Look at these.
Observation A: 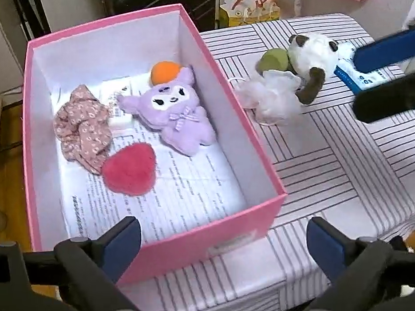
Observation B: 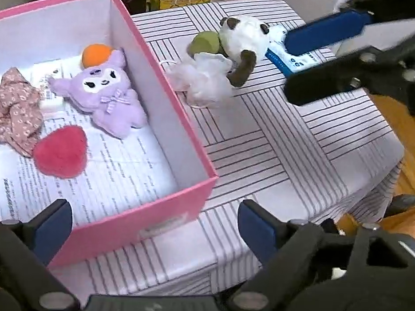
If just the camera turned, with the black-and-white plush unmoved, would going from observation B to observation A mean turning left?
yes
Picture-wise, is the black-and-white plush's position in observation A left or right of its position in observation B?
right
